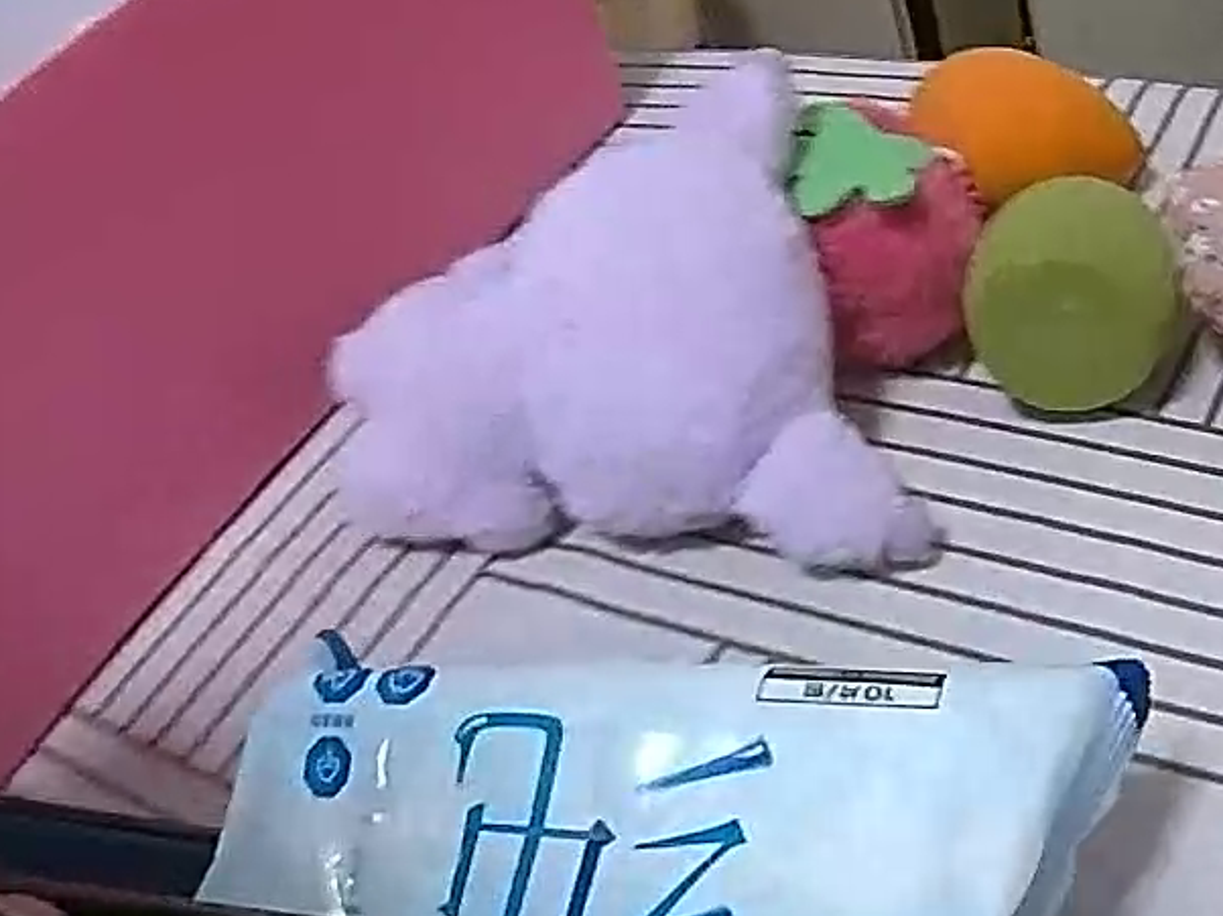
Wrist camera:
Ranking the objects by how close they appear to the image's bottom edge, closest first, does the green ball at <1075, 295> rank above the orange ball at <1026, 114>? yes
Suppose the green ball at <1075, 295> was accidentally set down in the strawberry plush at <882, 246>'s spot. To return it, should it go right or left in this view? right
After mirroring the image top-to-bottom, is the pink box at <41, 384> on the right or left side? left
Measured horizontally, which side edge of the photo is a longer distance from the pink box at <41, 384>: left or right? right
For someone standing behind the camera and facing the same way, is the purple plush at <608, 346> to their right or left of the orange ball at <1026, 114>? left
